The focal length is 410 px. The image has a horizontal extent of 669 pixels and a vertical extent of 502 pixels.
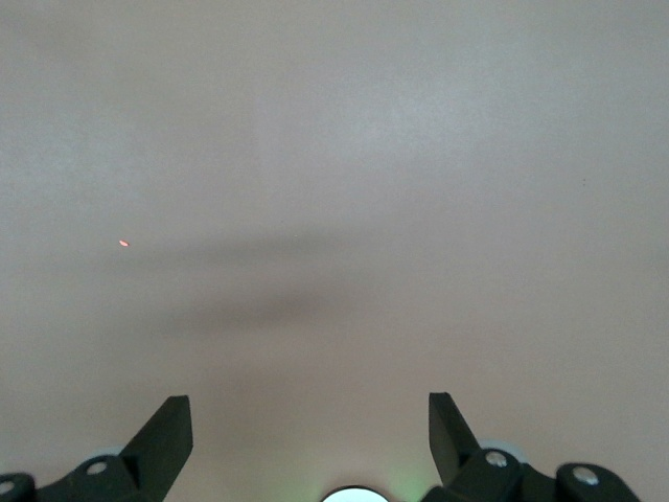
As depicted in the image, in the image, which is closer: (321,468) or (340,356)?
(340,356)

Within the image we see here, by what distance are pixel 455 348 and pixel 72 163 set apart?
661mm

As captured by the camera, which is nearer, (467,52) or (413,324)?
(467,52)

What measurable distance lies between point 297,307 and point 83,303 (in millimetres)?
352

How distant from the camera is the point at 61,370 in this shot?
0.680m

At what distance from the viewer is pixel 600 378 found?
0.649 meters

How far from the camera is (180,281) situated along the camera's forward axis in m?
0.642

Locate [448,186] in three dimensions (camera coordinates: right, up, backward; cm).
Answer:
(16.5, 9.8, -59.8)

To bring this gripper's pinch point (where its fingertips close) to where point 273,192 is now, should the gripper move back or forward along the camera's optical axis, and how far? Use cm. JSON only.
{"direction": "forward", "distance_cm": 44.5}

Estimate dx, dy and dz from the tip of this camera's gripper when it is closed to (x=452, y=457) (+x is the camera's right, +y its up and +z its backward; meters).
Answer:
(0.045, -0.001, 0.045)

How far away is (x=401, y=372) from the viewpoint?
2.164 ft

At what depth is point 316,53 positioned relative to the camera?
568 millimetres

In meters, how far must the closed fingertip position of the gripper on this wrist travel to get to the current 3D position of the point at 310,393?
0.539

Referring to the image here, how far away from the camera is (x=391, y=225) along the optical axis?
24.12 inches

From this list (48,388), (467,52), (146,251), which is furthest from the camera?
(48,388)

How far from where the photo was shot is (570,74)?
56.2cm

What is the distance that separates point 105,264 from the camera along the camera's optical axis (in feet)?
2.100

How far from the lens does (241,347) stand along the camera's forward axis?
661mm

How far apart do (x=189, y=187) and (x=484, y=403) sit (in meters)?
0.584

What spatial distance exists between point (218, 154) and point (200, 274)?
0.621 ft

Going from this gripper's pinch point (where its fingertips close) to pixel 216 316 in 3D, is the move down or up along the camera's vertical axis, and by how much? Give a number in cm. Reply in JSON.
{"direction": "down", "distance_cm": 4.3}

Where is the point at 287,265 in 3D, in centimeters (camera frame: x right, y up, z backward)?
(-7.6, -1.9, -63.1)

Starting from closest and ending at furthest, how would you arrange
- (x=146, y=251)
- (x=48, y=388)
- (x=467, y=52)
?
(x=467, y=52)
(x=146, y=251)
(x=48, y=388)

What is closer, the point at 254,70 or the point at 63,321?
the point at 254,70

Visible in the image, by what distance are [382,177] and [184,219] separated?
308 mm

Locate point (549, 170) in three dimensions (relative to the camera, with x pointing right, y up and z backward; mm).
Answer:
(311, 120, -589)

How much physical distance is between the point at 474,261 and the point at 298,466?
461 millimetres
